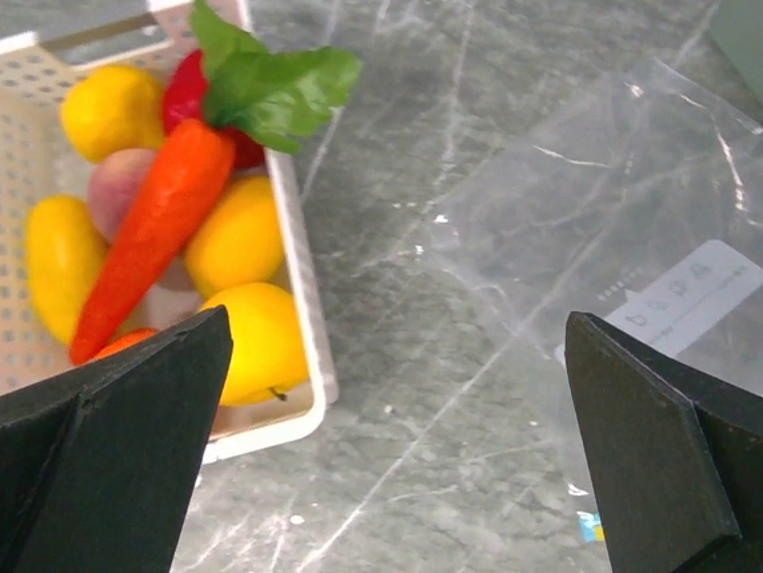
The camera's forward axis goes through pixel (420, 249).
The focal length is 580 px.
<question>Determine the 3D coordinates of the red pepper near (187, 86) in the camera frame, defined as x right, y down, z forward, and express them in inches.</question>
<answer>(-6.0, -4.2, 15.0)</answer>
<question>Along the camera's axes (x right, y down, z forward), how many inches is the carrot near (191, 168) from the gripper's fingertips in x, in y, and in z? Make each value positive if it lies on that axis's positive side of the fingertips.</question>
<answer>(-5.1, -2.6, 7.5)</answer>
